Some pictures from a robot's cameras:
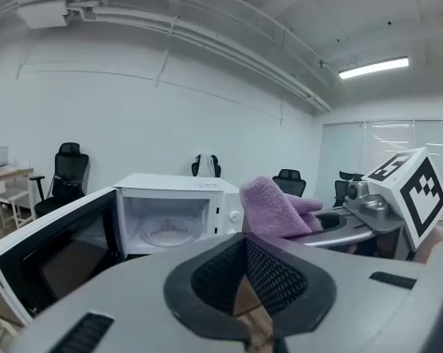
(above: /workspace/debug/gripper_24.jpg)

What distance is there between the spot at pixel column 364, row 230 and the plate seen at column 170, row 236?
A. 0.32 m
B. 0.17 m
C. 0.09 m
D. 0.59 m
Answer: D
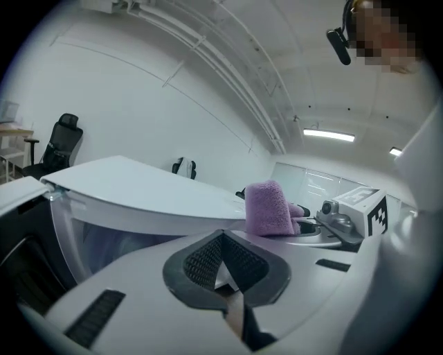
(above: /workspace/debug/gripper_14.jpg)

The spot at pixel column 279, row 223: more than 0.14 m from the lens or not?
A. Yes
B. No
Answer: B
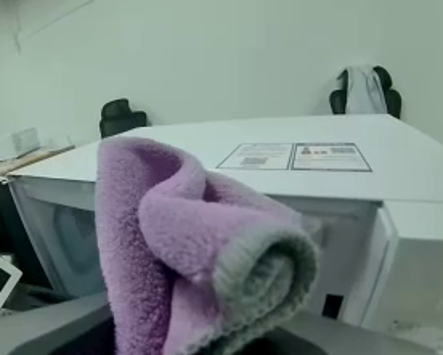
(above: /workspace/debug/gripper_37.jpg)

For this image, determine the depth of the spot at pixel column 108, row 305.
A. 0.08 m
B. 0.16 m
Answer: A
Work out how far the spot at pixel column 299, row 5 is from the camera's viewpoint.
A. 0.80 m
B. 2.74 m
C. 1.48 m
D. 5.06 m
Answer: C
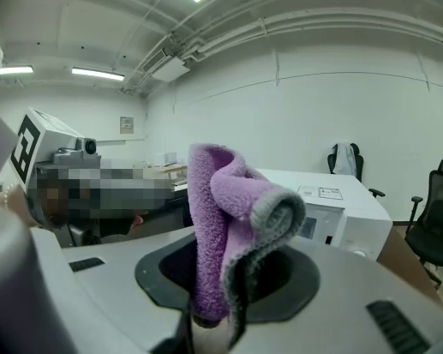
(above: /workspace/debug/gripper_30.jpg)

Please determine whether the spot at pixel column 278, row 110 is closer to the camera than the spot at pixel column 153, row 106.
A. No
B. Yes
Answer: B
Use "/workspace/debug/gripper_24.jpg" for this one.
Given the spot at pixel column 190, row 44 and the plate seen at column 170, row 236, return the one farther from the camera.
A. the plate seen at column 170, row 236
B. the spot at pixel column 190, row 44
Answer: B
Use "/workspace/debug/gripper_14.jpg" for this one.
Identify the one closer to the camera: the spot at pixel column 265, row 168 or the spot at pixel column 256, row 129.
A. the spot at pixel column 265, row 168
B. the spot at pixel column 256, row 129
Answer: B
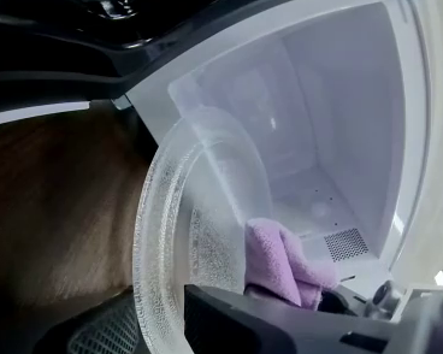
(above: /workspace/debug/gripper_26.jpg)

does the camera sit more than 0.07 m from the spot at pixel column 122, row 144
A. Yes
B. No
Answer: A
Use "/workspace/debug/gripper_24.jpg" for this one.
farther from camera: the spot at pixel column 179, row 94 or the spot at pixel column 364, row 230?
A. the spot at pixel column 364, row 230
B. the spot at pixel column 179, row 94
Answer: B
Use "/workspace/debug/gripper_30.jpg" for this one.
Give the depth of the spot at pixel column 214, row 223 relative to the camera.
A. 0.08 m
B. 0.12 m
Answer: A
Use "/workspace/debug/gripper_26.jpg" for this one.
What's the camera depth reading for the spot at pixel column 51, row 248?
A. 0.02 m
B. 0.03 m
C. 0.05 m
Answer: C
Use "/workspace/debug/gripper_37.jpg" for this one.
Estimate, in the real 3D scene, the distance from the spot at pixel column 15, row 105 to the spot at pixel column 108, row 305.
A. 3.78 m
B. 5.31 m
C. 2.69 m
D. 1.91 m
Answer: A
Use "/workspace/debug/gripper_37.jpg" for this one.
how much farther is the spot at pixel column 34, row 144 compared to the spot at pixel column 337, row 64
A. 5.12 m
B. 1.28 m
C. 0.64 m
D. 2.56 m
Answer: C
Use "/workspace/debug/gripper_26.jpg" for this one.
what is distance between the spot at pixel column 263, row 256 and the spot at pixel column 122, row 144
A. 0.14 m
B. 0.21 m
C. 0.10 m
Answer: A
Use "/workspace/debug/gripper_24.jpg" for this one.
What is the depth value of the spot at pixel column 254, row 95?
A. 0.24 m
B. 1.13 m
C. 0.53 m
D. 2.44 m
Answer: D
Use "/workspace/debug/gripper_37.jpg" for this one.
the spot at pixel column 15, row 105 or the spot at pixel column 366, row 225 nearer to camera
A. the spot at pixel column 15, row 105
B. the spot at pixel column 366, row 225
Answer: B
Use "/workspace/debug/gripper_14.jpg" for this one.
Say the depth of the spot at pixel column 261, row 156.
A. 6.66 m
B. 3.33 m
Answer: B
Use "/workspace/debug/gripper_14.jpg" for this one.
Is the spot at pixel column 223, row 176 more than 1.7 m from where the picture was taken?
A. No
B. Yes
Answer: B
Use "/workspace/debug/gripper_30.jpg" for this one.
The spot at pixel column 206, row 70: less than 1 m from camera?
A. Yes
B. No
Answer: B
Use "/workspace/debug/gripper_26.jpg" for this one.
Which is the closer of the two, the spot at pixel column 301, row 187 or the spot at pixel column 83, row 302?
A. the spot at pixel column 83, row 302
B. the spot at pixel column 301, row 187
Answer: A
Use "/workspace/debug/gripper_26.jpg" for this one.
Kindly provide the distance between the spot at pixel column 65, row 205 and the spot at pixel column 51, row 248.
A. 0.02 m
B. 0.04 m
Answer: A
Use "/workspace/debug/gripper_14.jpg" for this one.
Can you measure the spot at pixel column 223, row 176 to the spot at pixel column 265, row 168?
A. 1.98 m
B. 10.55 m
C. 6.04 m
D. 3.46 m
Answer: A
